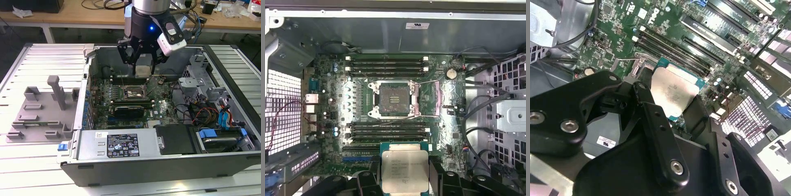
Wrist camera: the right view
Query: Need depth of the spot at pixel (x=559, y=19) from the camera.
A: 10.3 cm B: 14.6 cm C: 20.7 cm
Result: C: 20.7 cm
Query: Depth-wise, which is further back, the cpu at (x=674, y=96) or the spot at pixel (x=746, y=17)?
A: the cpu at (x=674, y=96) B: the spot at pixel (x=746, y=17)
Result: B: the spot at pixel (x=746, y=17)
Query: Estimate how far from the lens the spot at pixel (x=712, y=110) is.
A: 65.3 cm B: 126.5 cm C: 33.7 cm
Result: C: 33.7 cm
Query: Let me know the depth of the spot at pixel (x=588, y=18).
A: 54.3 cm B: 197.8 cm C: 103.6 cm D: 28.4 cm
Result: D: 28.4 cm
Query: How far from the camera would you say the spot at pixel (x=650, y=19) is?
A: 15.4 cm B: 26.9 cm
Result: B: 26.9 cm
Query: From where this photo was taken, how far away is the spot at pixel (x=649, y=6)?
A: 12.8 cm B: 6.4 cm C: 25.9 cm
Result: C: 25.9 cm
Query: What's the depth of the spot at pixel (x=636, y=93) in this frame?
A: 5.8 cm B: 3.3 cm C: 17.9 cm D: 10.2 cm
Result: D: 10.2 cm
